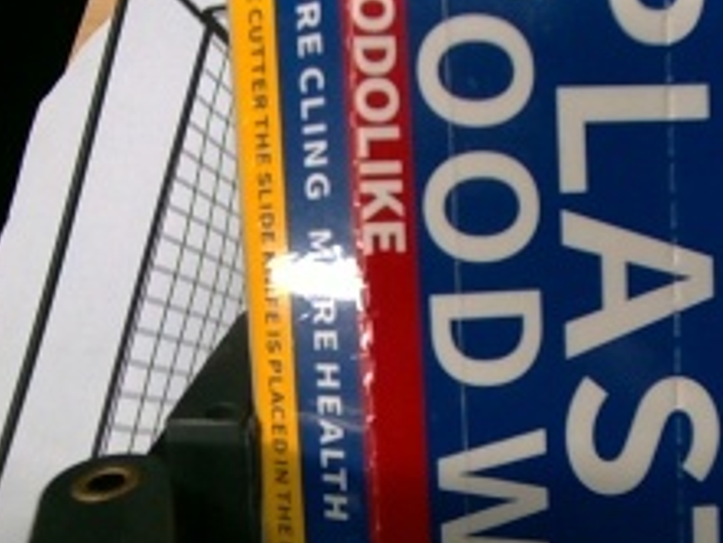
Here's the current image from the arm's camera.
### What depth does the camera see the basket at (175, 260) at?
396 millimetres

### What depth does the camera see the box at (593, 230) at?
65 millimetres

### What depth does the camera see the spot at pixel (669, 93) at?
64 millimetres

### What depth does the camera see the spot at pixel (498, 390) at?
67 millimetres

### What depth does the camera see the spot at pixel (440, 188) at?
66 millimetres

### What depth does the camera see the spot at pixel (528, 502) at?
67 millimetres

